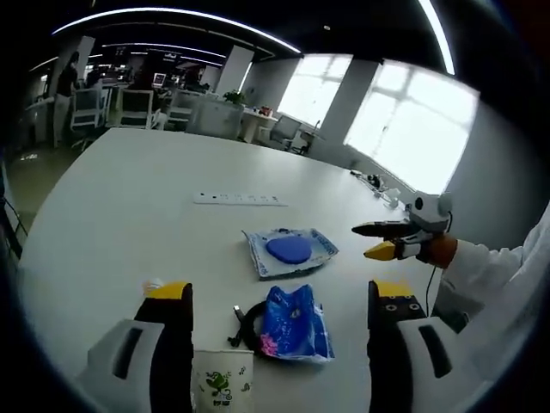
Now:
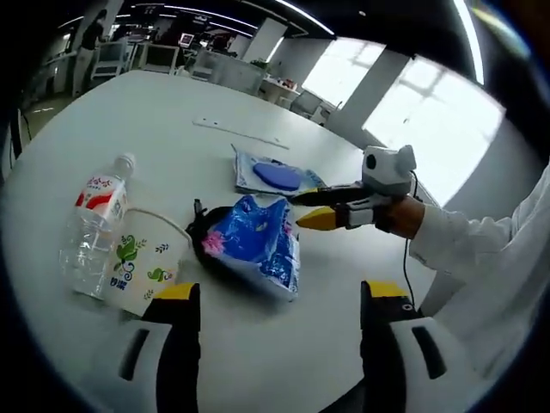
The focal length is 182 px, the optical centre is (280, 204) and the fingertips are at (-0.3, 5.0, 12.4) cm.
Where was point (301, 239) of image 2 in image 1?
[324, 307]
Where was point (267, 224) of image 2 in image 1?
[300, 311]
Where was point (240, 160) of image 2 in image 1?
[254, 246]
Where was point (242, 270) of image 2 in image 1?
[295, 359]
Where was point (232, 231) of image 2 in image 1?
[276, 329]
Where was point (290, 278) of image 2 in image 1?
[326, 348]
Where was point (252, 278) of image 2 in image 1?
[304, 362]
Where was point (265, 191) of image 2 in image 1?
[286, 273]
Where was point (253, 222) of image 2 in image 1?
[286, 311]
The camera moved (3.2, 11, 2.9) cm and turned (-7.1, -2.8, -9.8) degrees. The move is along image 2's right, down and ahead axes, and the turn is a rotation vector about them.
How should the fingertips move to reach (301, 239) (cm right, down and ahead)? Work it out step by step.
Match in image 1: (324, 307)
Lens distortion: too large to triangulate
Depth: about 28.8 cm
Right of the camera = (x - centre x) * depth / focal length = (301 - 280) * 28.8 / 182 = 3.3 cm
Down from the camera = (y - centre y) * depth / focal length = (239 - 204) * 28.8 / 182 = 5.5 cm
From the fingertips = (right, down, depth) - fingertips = (3.3, 5.5, 28.8) - (-0.3, 5.0, 12.4) = (3.6, 0.5, 16.4) cm
Is that point where the fingertips would close? no
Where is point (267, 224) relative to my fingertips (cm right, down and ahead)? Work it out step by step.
Match in image 1: (300, 311)
Lens distortion: too large to triangulate
Depth: about 22.4 cm
Right of the camera = (x - centre x) * depth / focal length = (267 - 280) * 22.4 / 182 = -1.6 cm
Down from the camera = (y - centre y) * depth / focal length = (224 - 204) * 22.4 / 182 = 2.5 cm
From the fingertips = (right, down, depth) - fingertips = (-1.6, 2.5, 22.4) - (-0.3, 5.0, 12.4) = (-1.3, -2.5, 10.0) cm
Is that point where the fingertips would close? no
